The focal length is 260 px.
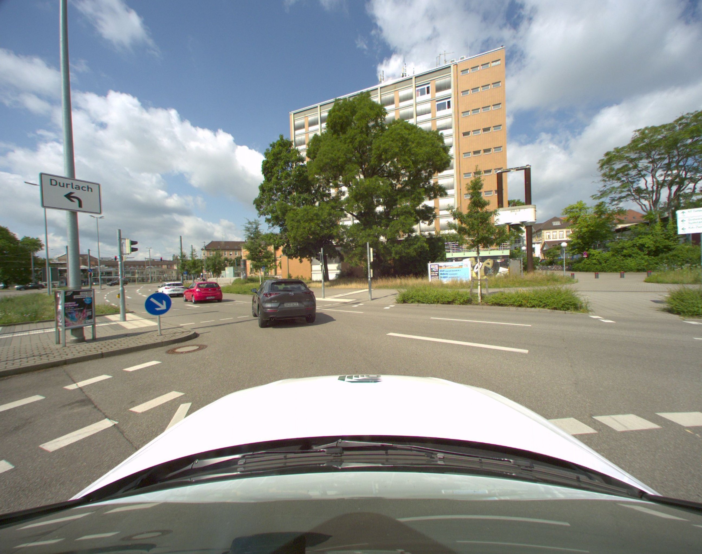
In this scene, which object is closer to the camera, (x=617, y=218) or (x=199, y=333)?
(x=199, y=333)

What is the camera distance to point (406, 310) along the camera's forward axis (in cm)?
1149

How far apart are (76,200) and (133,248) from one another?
15.8 feet

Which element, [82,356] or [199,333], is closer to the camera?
[82,356]

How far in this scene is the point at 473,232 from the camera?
1177cm

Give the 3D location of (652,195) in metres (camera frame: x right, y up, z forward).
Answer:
(35.80, 9.48, 31.72)

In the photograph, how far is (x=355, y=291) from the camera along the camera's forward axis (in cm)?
2176

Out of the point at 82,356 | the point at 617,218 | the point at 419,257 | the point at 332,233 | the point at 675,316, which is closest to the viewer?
the point at 82,356

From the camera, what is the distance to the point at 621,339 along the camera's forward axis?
5728 millimetres

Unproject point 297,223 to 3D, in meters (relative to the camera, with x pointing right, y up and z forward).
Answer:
(-5.34, 4.76, 24.10)

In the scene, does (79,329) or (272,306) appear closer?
(272,306)

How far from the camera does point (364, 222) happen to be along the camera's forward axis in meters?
25.8

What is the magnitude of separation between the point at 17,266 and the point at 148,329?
116m

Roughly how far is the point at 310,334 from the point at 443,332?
355 cm

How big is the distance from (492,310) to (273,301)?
8263 mm

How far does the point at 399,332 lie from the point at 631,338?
5.17 m

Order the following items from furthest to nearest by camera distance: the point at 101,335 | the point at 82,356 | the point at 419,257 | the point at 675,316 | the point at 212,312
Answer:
the point at 419,257 > the point at 212,312 > the point at 675,316 > the point at 101,335 > the point at 82,356

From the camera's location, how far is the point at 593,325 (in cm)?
733

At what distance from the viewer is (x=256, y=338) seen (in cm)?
674

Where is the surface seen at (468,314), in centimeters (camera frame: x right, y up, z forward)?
(421, -143, 980)

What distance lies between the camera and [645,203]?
32022mm

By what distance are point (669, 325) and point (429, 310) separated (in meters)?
6.56

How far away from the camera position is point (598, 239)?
40.1 metres
